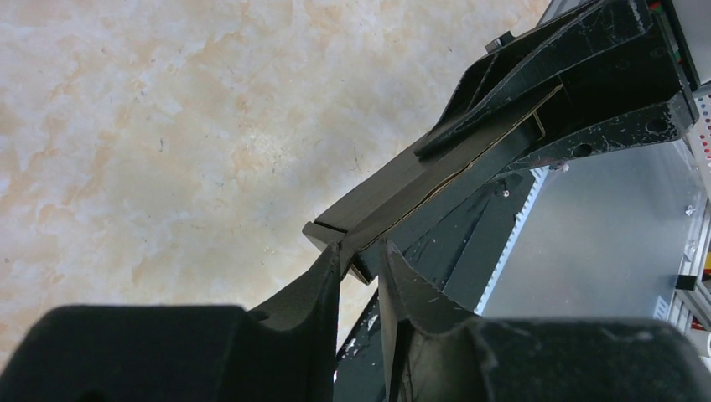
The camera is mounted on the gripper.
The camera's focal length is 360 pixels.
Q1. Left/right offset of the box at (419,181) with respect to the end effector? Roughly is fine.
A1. 3 cm to the right

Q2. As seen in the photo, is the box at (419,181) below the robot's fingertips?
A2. no

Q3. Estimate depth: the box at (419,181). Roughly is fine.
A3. 18 cm

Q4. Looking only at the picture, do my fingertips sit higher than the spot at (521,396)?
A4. yes

